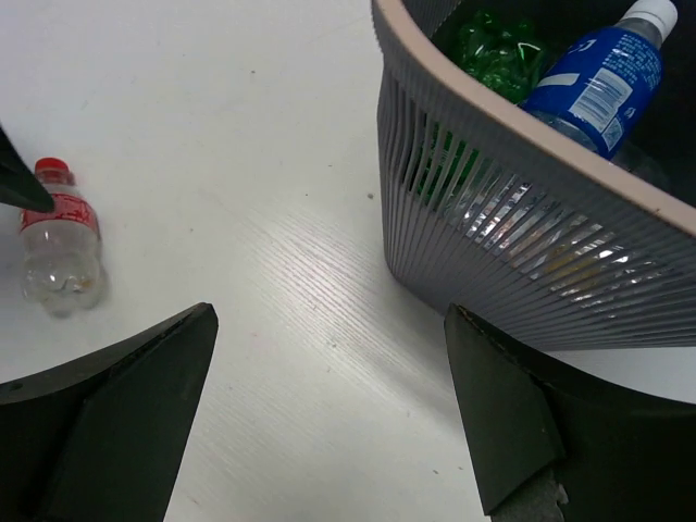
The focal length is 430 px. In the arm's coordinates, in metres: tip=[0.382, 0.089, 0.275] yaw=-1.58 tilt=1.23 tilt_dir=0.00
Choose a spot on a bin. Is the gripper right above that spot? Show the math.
Bin: pixel (545, 131)
Going straight down, the gripper lands at: (344, 378)
Gap right in the picture ≈ 0.064 m
Gap up in the picture ≈ 0.044 m
Picture right, in the arm's axes = (cos(yaw), sin(yaw)) = (cos(-1.58), sin(-1.58)) = (-0.009, -1.000)
Picture up, in the arm's axes = (-sin(yaw), cos(yaw)) = (1.000, -0.009)
Move = gap right × picture right + gap up × picture up = 0.064 × (-0.009, -1.000) + 0.044 × (1.000, -0.009) = (0.043, -0.064) m
Goal = tip + move = (0.382, 0.089) + (0.043, -0.064) = (0.425, 0.025) m
Length of the move = √(0.043² + (-0.064)²) = 0.077 m
Lined up (within 0.02 m)? 0.077 ≥ 0.02, so no
